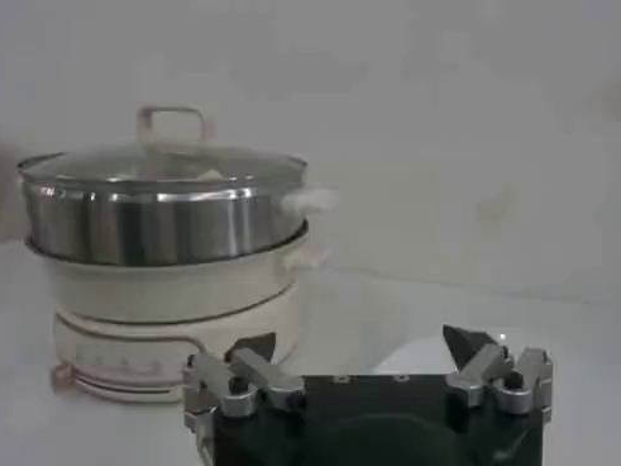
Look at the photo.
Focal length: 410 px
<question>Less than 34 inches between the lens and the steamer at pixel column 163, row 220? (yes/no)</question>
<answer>yes</answer>
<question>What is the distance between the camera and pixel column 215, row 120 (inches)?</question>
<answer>It's 30.2 inches away.</answer>
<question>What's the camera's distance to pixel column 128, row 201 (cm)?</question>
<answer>The depth is 33.8 centimetres.</answer>
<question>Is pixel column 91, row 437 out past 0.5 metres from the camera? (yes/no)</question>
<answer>no</answer>
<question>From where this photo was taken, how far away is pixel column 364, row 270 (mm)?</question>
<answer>Roughly 735 millimetres.</answer>
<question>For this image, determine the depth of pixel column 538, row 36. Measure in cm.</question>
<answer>I'd say 55.8 centimetres.</answer>
